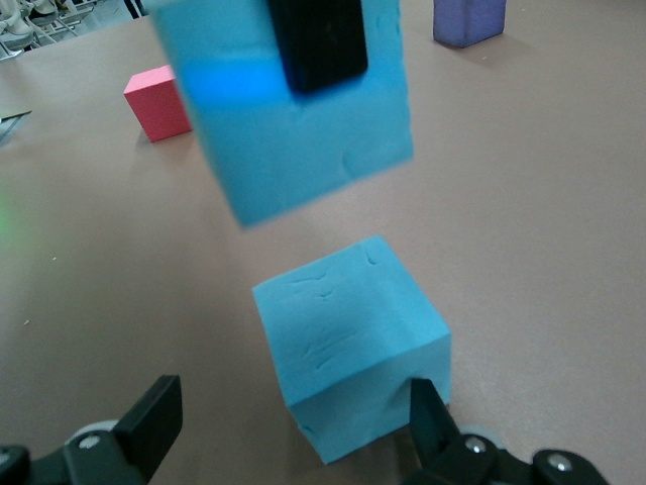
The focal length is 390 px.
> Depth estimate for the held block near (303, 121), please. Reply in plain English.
106 mm or so.
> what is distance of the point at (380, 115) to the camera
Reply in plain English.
About 113 mm.
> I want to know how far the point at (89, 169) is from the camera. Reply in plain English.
426 mm, roughly.
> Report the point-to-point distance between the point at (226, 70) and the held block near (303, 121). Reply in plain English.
That's roughly 23 mm.
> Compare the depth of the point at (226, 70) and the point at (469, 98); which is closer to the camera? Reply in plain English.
Pretty sure it's the point at (226, 70).
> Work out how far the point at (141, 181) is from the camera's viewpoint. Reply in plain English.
379 mm or so.
